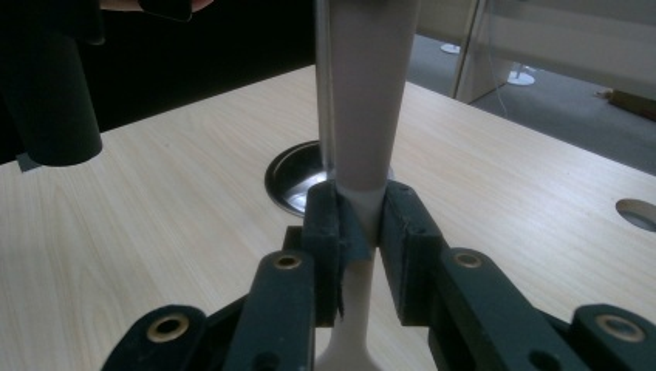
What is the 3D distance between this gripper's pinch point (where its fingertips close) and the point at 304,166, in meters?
0.28

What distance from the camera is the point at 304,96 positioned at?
539mm

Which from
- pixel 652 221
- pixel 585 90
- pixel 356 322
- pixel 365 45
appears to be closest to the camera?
pixel 365 45

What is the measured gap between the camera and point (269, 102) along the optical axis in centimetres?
52.4

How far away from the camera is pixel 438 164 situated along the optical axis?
1.320ft

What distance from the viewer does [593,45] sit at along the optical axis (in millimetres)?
1242

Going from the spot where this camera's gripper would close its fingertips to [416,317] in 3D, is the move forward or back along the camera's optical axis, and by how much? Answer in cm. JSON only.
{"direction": "back", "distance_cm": 3.9}

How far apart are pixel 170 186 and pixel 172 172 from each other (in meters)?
0.03

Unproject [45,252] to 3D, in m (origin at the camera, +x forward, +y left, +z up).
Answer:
(0.305, 0.258, -0.062)

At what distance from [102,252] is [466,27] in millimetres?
1762

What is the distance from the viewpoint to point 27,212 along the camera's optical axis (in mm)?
343

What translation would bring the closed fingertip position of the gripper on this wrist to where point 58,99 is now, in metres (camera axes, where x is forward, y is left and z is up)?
(0.023, 0.118, 0.041)

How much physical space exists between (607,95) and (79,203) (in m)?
2.53

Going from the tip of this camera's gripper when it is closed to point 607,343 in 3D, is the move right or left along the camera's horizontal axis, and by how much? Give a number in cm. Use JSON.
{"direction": "right", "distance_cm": 3.2}

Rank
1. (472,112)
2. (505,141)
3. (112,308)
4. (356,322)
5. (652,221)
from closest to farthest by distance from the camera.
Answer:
(356,322) → (112,308) → (652,221) → (505,141) → (472,112)

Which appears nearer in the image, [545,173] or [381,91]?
[381,91]

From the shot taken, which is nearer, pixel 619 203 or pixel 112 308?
pixel 112 308

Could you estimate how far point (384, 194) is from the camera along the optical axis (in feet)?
0.28

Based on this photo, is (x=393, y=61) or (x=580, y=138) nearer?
(x=393, y=61)

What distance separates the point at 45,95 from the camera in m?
0.13

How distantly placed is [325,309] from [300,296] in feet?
0.06

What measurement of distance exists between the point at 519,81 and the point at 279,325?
2.49m

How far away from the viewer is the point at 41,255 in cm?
30.2

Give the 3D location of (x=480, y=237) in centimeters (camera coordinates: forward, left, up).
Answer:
(31.7, -14.4, -4.9)

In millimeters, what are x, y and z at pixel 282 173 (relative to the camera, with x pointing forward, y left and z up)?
(379, 51, 13)

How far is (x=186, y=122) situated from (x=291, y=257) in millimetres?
468

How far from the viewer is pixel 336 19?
0.06 metres
